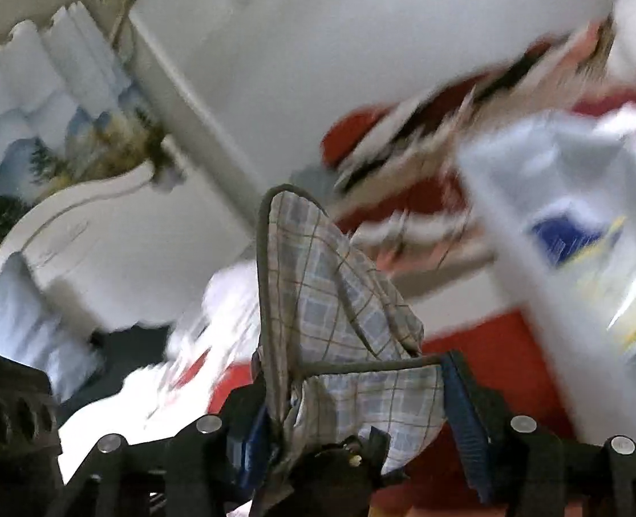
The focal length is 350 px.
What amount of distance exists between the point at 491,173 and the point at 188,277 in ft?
4.01

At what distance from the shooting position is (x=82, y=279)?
3.155ft

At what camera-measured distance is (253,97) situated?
1.28 meters

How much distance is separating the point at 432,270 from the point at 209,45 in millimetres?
1343

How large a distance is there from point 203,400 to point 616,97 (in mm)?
791

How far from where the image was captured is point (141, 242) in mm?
1189

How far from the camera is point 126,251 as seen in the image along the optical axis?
3.690ft

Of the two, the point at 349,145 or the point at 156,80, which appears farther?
the point at 156,80

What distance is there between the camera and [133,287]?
43.34 inches

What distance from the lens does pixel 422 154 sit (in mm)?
710

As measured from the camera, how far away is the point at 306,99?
3.997 ft

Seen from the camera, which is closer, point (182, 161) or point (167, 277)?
point (167, 277)

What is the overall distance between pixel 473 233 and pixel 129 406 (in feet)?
2.08

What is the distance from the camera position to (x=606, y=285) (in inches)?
7.54

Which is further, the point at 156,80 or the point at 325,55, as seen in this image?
the point at 156,80

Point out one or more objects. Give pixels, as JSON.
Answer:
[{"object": "pouch", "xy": [336, 300]}]

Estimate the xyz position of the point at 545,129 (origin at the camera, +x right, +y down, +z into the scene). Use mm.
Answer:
(198, -119, 251)

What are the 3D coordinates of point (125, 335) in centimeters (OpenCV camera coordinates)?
(-52.0, 19.8, 82.4)
